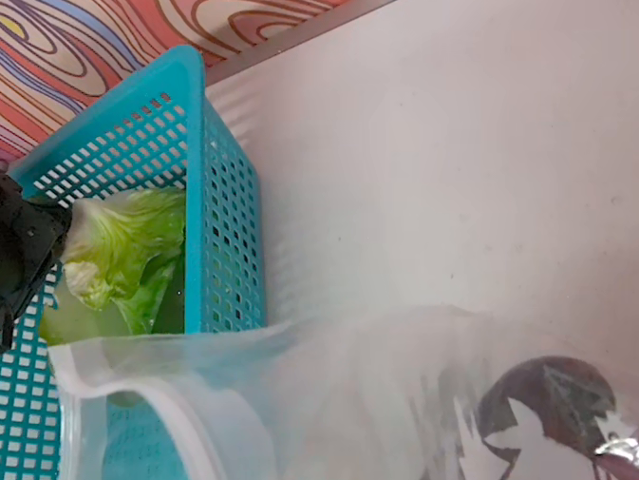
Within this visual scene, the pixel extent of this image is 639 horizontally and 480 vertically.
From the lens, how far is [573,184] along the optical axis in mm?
357

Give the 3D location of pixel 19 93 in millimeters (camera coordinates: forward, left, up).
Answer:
(678, 341, 155)

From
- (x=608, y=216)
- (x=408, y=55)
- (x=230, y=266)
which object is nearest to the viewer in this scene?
(x=608, y=216)

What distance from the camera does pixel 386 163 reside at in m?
0.432

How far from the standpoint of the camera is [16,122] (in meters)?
0.730

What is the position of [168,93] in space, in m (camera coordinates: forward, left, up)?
(0.437, 0.109, 0.096)

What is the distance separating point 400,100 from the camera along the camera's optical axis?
1.455ft

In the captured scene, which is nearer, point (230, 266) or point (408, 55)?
point (230, 266)

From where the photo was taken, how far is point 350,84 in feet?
1.560

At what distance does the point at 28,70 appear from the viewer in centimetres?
64.5

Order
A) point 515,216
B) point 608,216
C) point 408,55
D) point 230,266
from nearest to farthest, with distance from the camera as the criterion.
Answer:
point 608,216 → point 515,216 → point 230,266 → point 408,55

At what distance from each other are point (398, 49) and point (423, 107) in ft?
0.181

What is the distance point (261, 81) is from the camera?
53.7cm

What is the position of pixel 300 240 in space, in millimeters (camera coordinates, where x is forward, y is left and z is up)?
(452, 17, 0)

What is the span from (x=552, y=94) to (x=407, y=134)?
0.292 ft

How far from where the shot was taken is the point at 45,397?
0.497 meters

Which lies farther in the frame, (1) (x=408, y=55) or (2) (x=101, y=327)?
(1) (x=408, y=55)

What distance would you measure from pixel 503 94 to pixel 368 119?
9.3 cm

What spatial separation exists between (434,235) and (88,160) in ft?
0.932

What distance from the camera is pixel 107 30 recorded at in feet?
1.913

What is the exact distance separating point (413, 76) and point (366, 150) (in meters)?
0.056

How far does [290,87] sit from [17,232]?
0.233 metres
